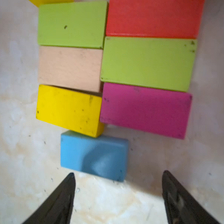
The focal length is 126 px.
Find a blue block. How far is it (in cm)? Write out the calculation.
Position in the image: (94, 155)
Endpoints: (90, 173), (96, 137)
Span in pixels = √((96 − 90)² + (173 − 137)²) = 36 px
Real span ≈ 2.9 cm
Depth = focal length × real span / span in pixels = 126 × 2.9 / 36 = 10.1 cm
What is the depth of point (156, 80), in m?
0.084
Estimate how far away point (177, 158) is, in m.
0.098
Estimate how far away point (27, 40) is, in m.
0.128
